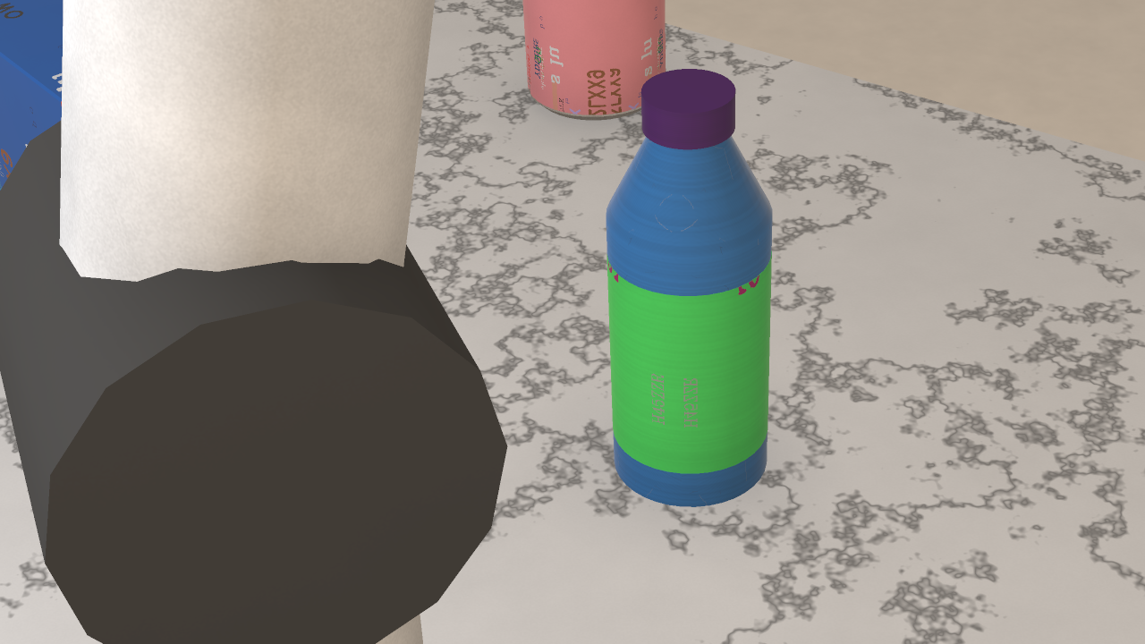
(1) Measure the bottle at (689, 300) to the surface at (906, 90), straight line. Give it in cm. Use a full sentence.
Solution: The real-world distance between the bottle at (689, 300) and the surface at (906, 90) is approximately 202.0 centimetres.
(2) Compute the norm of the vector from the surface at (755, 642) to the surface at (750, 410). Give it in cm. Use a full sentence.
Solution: The straight-line distance between the surface at (755, 642) and the surface at (750, 410) is 8.4 centimetres.
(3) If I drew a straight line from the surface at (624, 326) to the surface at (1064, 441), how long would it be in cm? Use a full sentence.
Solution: In the real scene, the surface at (624, 326) and the surface at (1064, 441) are separated by 17.3 centimetres, point to point.
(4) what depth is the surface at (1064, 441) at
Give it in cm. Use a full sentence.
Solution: The estimated depth of the surface at (1064, 441) from the camera is 70.6 centimetres.
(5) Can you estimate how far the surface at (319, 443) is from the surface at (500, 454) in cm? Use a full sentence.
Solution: The surface at (500, 454) and the surface at (319, 443) sit about 4.1 centimetres from each other.
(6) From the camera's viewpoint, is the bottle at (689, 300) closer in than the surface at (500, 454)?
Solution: no
